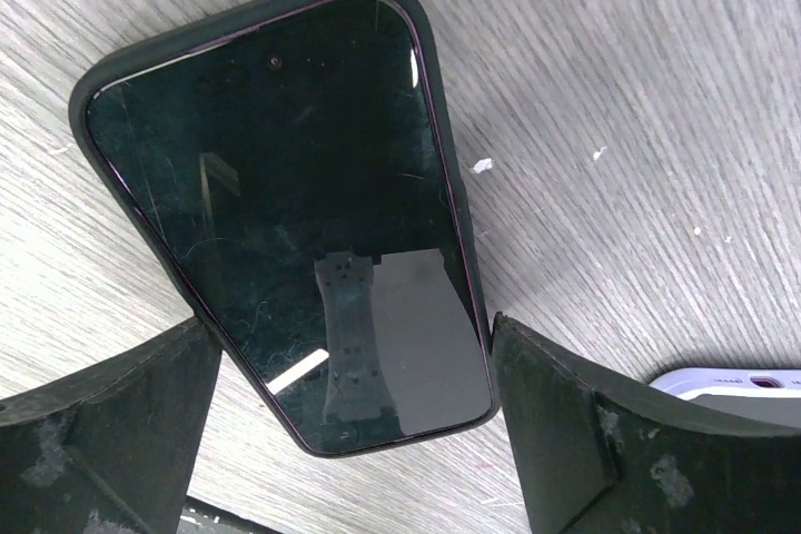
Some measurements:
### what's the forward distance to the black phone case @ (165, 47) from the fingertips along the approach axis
0.9 centimetres

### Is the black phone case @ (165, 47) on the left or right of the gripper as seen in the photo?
Left

